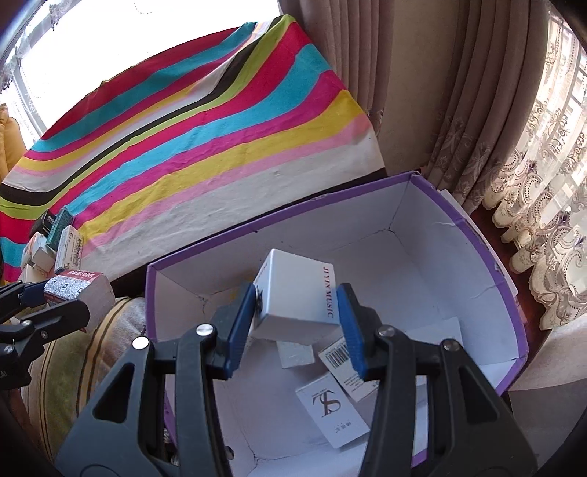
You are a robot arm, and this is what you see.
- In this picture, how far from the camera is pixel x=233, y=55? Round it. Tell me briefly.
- I'd say 36 centimeters.
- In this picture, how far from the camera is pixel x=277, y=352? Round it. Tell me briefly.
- I'd say 23 centimeters.
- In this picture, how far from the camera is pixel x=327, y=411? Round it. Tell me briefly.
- I'd say 17 centimeters.
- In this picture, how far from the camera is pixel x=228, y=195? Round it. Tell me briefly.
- I'd say 23 centimeters.
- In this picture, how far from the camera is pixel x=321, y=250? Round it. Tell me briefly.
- I'd say 29 centimeters.
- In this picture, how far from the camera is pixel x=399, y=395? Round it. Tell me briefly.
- I'd say 5 centimeters.
